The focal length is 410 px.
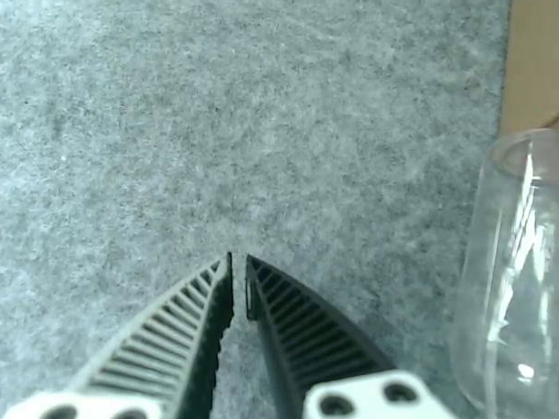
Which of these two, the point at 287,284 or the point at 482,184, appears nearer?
the point at 287,284

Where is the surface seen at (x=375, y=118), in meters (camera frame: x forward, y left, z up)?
(0.183, -0.042, 0.040)

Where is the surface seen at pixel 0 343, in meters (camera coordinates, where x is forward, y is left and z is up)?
(0.152, 0.103, -0.049)

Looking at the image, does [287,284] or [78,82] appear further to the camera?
[78,82]

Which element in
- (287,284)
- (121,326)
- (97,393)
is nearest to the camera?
(97,393)

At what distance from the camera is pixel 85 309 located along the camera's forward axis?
6.13 inches

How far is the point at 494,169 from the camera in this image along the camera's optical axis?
0.517ft

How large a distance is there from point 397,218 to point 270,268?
0.066 meters

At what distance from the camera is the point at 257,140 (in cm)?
18.0

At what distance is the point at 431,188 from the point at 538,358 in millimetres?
71

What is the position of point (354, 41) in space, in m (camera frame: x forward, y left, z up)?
(0.197, -0.036, 0.080)

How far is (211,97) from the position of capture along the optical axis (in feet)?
0.617

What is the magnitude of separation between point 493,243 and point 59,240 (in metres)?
0.165

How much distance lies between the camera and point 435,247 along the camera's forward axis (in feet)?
0.533

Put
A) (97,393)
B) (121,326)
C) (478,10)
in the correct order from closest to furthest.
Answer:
(97,393) < (121,326) < (478,10)

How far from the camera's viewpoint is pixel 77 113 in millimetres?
186

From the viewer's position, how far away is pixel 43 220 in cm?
16.8

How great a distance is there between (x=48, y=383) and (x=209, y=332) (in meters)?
0.084

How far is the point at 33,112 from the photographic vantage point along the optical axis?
0.612 feet

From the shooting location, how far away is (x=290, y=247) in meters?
0.164

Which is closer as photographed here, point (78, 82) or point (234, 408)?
point (234, 408)

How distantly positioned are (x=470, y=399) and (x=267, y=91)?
145 millimetres

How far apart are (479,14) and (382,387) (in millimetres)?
193
